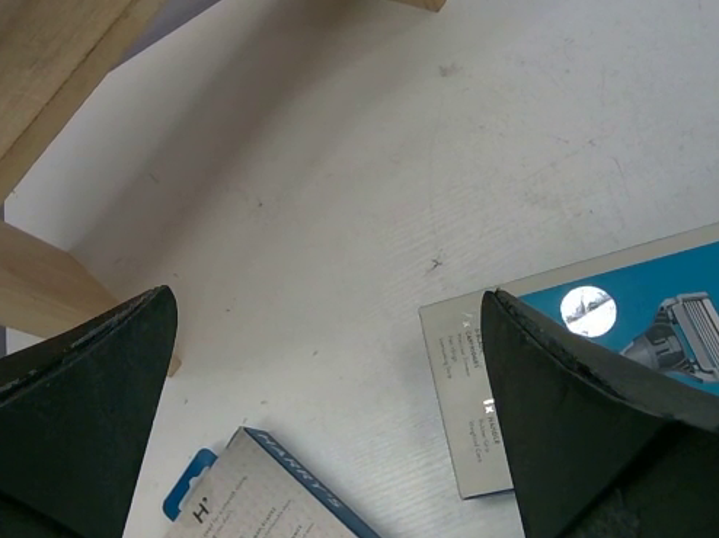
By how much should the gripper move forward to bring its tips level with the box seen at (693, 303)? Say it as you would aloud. eight centimetres
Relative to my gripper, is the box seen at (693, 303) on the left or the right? right
